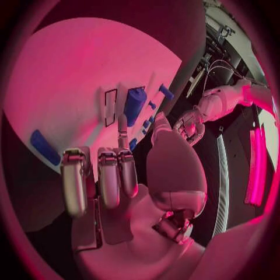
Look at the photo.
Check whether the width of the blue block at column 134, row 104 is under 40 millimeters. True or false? True.
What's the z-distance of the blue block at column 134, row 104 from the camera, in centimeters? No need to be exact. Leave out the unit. 11
